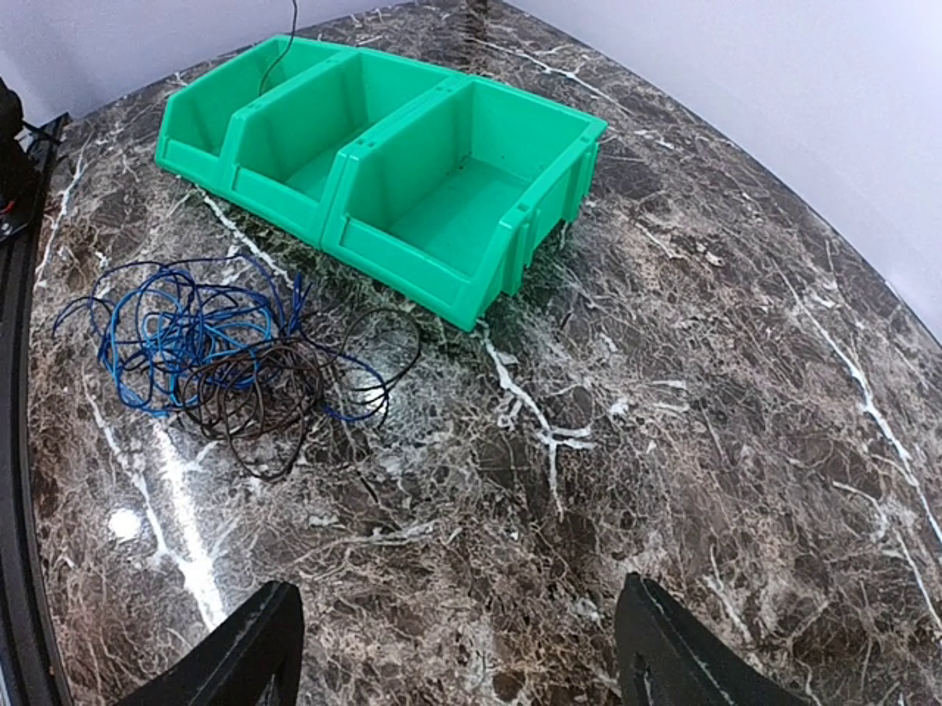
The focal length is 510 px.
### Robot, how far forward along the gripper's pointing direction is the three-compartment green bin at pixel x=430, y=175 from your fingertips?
338 mm

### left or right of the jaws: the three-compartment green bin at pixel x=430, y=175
left

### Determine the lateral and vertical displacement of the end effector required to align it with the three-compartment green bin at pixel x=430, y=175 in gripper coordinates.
left by 23 mm and up by 50 mm

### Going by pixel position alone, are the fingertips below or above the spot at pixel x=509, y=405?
below

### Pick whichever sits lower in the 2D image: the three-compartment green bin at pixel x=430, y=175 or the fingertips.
the fingertips

